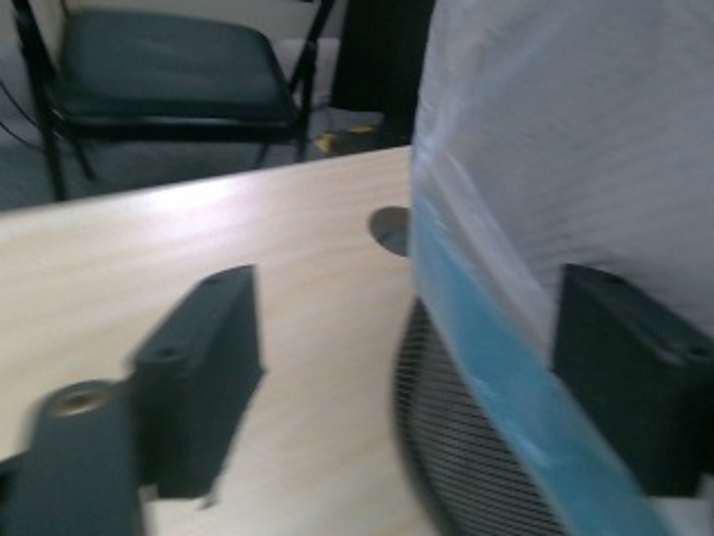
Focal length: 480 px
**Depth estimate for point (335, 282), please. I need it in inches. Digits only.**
10.8

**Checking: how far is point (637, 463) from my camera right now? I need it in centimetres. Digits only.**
7.0

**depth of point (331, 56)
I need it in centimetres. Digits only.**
143.9

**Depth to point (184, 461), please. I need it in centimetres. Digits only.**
7.7

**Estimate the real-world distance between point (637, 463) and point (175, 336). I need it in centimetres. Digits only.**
7.5

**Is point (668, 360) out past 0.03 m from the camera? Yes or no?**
yes

